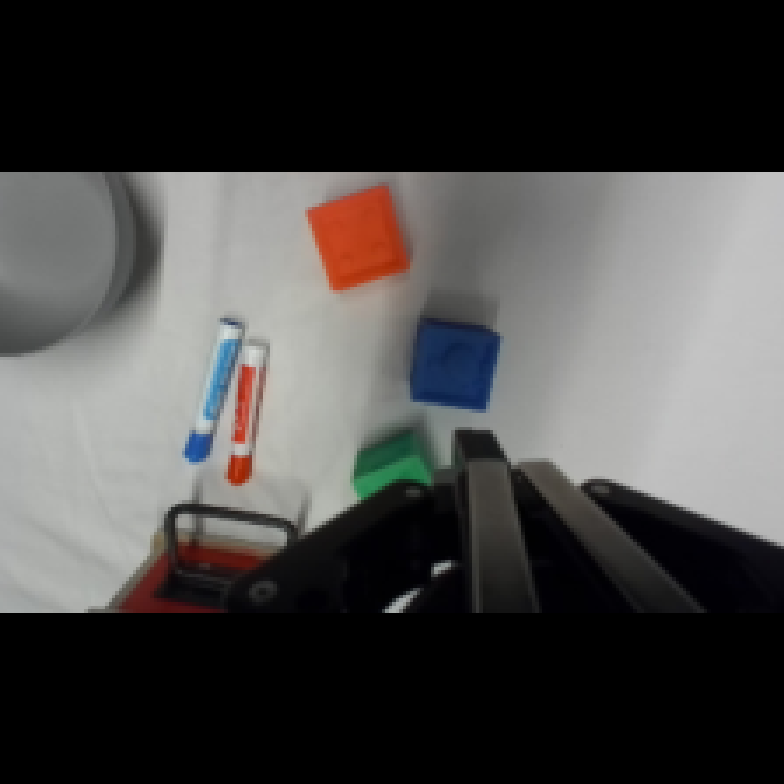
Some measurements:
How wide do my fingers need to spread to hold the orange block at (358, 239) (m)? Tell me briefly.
The true width of the orange block at (358, 239) is 0.052 m.
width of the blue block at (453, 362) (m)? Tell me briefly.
The width of the blue block at (453, 362) is 0.054 m.
